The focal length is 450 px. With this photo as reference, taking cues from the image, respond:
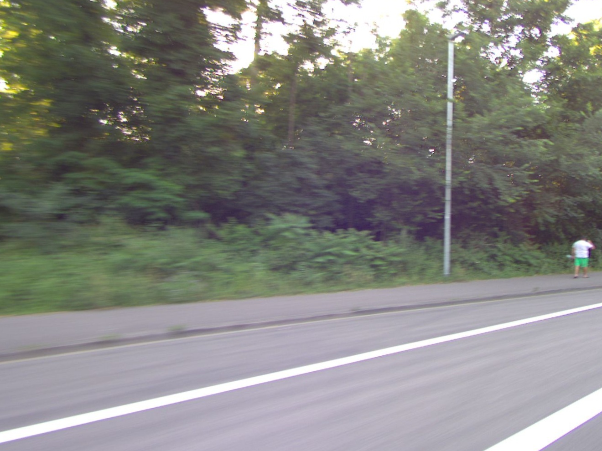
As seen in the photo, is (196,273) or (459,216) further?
(459,216)

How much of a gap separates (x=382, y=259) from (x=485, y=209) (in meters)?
6.46

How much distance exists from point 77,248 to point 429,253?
12398 mm

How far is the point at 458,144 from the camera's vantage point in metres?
18.0

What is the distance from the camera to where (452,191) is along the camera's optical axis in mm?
17884

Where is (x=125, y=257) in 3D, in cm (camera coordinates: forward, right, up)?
(1048, -394, -69)

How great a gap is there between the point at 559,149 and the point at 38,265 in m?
18.5

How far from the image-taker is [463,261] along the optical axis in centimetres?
1752

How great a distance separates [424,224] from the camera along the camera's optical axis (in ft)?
67.8

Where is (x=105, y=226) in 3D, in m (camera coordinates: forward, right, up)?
(12.70, -5.31, -0.02)

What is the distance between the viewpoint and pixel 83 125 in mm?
16440

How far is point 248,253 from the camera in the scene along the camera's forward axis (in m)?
14.1

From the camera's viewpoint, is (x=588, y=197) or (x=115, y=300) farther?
(x=588, y=197)

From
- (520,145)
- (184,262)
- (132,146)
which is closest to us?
(184,262)

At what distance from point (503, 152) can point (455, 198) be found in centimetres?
246

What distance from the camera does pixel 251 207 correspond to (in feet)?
51.4

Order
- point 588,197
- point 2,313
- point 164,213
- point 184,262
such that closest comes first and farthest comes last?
1. point 2,313
2. point 184,262
3. point 164,213
4. point 588,197

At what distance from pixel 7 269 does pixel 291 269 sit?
7.18 meters

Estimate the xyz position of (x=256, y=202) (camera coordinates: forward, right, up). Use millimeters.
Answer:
(15579, -1494, 730)

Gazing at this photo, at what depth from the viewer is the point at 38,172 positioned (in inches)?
840

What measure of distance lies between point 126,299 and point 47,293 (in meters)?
1.44

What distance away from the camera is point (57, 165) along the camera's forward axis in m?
16.1

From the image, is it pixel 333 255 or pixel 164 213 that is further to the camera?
pixel 164 213
